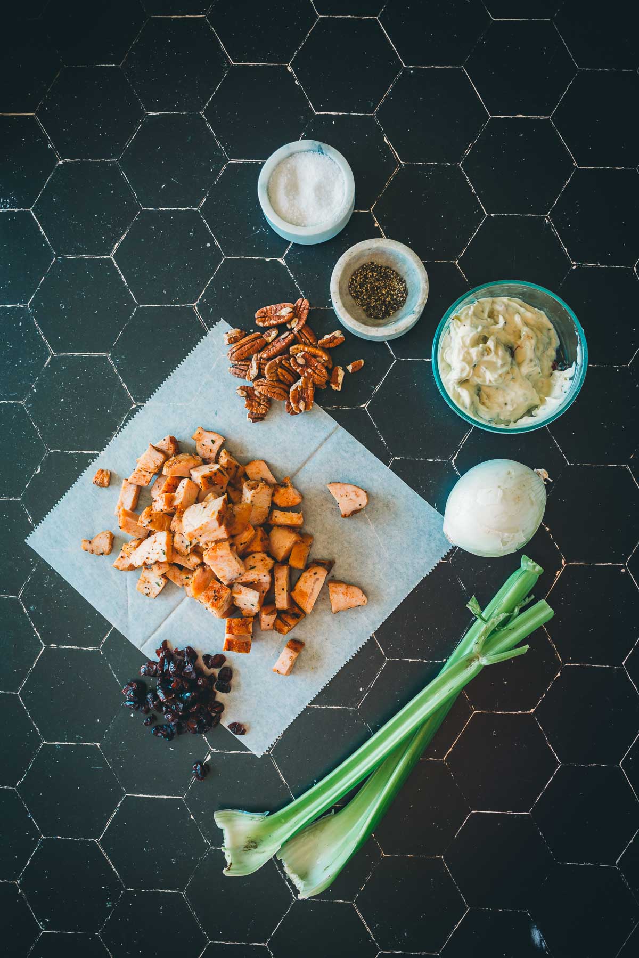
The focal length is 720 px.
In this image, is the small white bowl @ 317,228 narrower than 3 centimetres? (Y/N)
N.
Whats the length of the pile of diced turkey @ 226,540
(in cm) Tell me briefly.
It's 23.3 centimetres long.
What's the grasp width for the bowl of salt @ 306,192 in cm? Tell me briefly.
Best guess: 7.5 centimetres.
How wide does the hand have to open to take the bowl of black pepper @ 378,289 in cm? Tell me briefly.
About 7.7 centimetres, judging by the image.
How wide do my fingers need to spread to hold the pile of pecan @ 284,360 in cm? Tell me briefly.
Maybe 10.6 centimetres.
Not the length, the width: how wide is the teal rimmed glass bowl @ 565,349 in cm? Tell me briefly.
Just about 11.4 centimetres.
